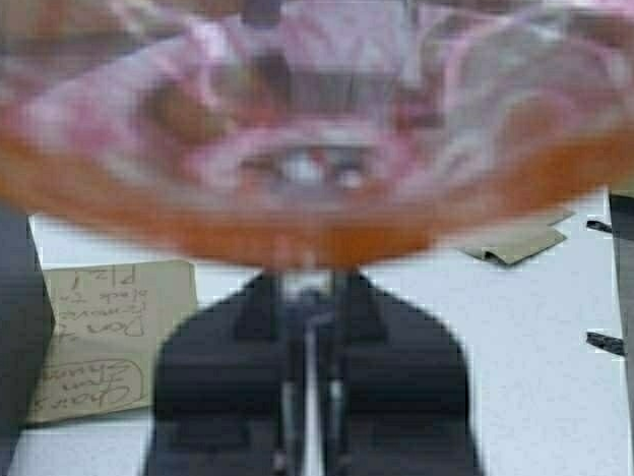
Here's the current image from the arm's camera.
At what distance from the camera does the handwritten note at (107, 332) appear? (in centimetres) Return JSON.
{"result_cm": 78}
From the camera, how far is the spot at (57, 363)? (in centimetres) Return JSON.
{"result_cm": 73}
Estimate the camera's range to the spot at (496, 329). (in centimetres) Return JSON.
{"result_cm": 85}
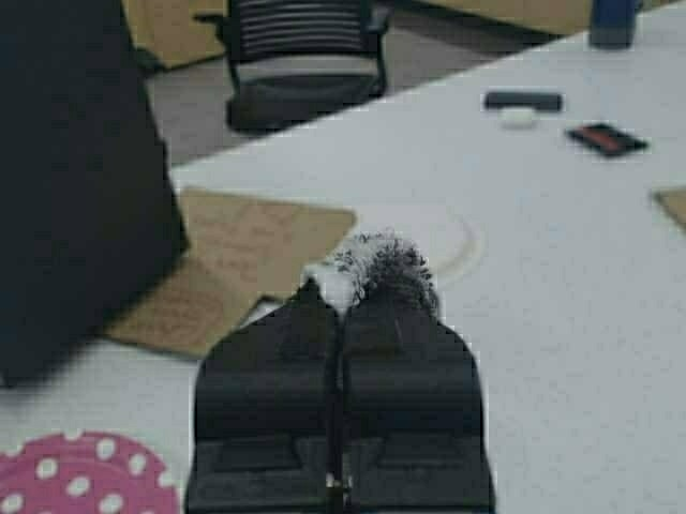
At what distance from the camera does the phone at (606, 140) appear? (in centimetres) Return JSON.
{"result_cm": 96}
From the camera, how far is the spot at (63, 79)? (in centimetres) Return JSON.
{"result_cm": 60}
Estimate the camera's range to the spot at (442, 136). (in centimetres) Return JSON.
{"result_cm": 103}
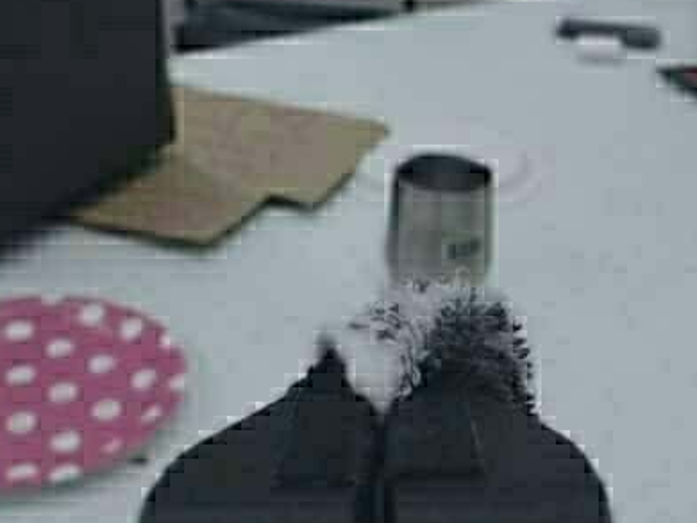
At what distance from the camera does the spot at (619, 306) appear? (in centimetres) Return JSON.
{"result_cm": 85}
From the camera, how far is the spot at (483, 61)? (in centimetres) Return JSON.
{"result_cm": 131}
Estimate the camera's range to the spot at (578, 59). (in centimetres) Return JSON.
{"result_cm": 133}
